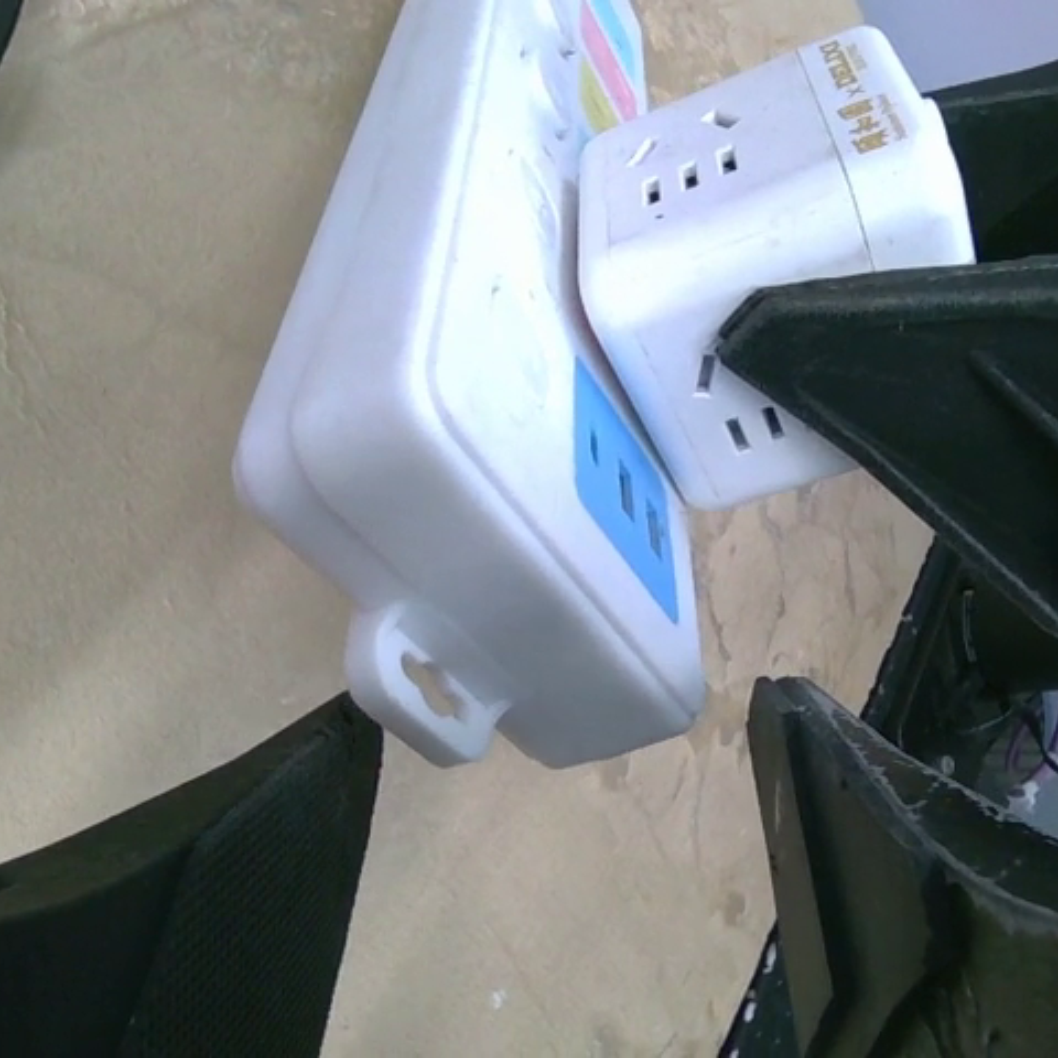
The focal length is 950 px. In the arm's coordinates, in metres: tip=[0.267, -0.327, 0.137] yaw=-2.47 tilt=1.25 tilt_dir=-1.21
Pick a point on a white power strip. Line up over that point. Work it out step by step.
White power strip: pixel (783, 181)
Where the gripper would land: (581, 692)
Error right in the picture ≈ -0.001 m
Error up in the picture ≈ 0.069 m
Picture right, in the arm's axes = (cos(yaw), sin(yaw)) = (cos(-2.47), sin(-2.47)) = (-0.783, -0.622)
Picture up, in the arm's axes = (-sin(yaw), cos(yaw)) = (0.622, -0.783)
Move = error right · picture right + error up · picture up = -0.001 · (-0.783, -0.622) + 0.069 · (0.622, -0.783) = (0.044, -0.053) m
Target = tip + move = (0.267, -0.327) + (0.044, -0.053) = (0.311, -0.380) m
Length of the move = √(0.044² + (-0.053)²) = 0.069 m
Lined up before moving (within 0.02 m)? 0.069 ≥ 0.02, so no
